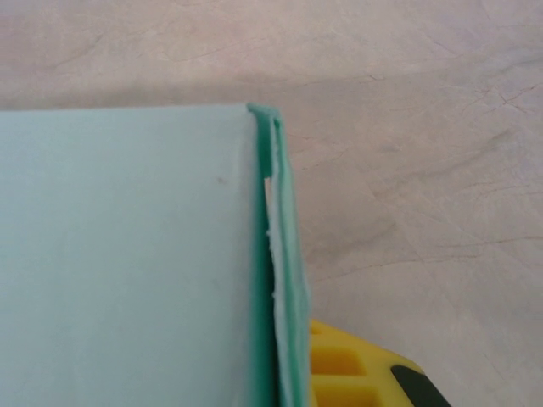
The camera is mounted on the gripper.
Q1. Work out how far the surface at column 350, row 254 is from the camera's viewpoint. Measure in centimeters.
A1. approx. 20.0 centimeters

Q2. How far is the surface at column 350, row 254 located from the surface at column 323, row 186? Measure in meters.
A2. approx. 0.048 meters

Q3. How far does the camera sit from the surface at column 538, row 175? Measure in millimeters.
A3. approx. 196 millimeters

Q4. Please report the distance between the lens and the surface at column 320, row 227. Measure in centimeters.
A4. approx. 20.9 centimeters

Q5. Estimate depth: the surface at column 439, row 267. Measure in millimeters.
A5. approx. 188 millimeters

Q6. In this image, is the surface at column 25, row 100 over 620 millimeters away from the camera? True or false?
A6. false

